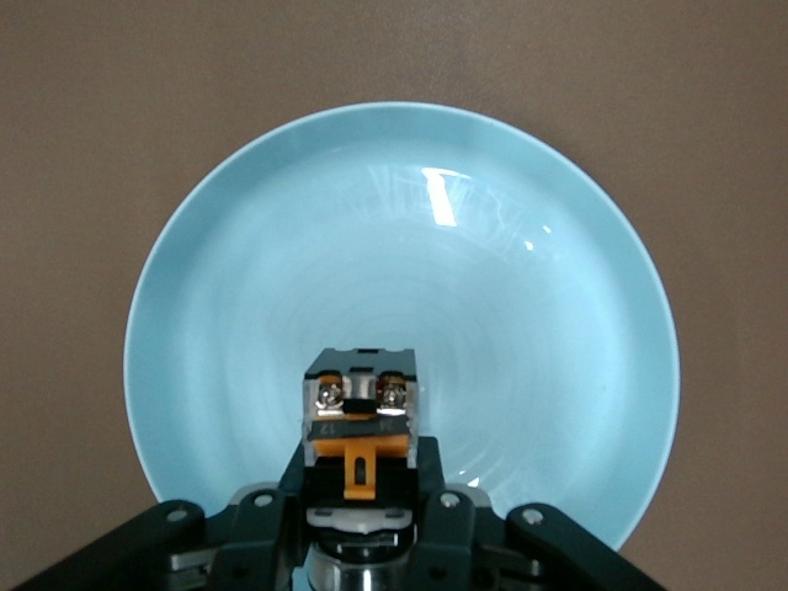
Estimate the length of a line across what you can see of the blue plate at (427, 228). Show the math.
True size ≈ 17.7 cm
Edges: (136, 293), (674, 339)
Apparent size = √((674 - 136)² + (339 - 293)²) = 540 px
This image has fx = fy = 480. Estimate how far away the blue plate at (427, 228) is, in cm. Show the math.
Depth = focal length · true size / apparent size = 480 · 17.7 / 540 = 15.7 cm
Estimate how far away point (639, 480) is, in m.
0.159
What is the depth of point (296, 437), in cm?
18.0
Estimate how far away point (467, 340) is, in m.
0.172
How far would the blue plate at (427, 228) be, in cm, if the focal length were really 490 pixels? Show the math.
Depth = focal length · true size / apparent size = 490 · 17.7 / 540 = 16.1 cm
